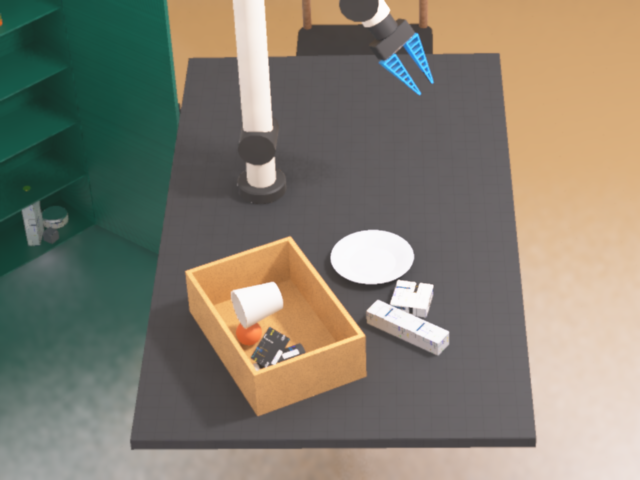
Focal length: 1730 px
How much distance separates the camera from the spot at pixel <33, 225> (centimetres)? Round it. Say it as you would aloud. five hundred fifty-two centimetres
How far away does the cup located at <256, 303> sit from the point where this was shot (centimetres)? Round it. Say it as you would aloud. three hundred seventy-eight centimetres
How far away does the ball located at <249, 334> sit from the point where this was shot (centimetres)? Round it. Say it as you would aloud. three hundred eighty-two centimetres
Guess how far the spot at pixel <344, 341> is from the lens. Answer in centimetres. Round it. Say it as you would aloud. three hundred sixty-nine centimetres
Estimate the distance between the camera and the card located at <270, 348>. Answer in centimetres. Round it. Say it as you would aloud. three hundred seventy-six centimetres
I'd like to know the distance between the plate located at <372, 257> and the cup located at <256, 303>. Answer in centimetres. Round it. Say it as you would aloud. forty-one centimetres
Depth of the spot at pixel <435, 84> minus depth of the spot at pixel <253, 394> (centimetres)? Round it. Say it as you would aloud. ninety-six centimetres
